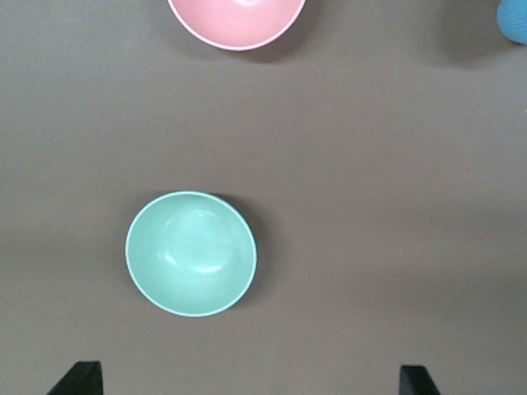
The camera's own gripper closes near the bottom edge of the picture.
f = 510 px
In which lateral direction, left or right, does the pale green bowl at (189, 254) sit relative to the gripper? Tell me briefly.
Easy: left.
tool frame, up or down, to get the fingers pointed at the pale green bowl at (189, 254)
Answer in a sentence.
Go down.
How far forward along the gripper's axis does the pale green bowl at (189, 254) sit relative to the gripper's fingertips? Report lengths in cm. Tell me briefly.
About 39.6 centimeters along the axis.
